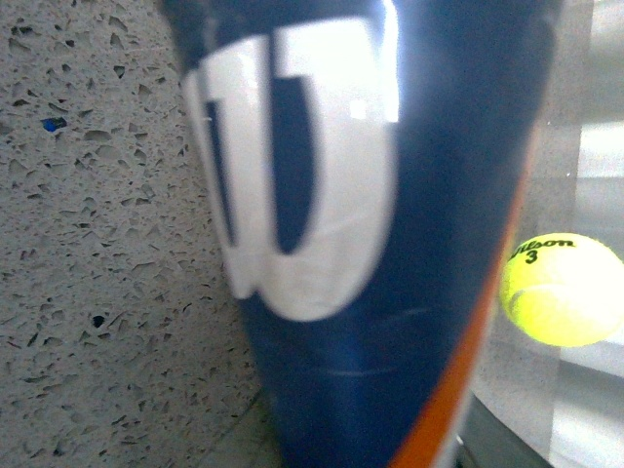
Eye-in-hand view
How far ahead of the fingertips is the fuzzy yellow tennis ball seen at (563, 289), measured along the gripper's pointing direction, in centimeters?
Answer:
9.4 centimeters
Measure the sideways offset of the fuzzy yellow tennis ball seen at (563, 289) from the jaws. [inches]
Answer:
5.1 inches to the right
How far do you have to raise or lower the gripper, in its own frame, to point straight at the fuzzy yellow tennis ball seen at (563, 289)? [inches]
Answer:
2.4 inches down
